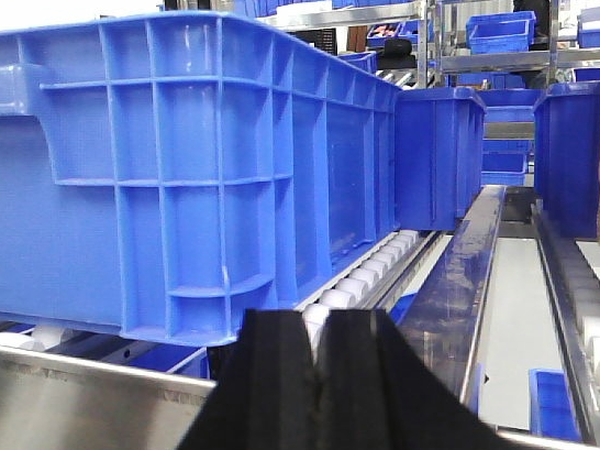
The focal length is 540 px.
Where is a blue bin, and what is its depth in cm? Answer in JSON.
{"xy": [569, 113], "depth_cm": 59.7}
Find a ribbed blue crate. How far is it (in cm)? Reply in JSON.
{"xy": [164, 180], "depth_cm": 27.3}
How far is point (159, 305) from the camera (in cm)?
29.0
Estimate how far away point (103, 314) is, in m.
0.307
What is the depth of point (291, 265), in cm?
33.3
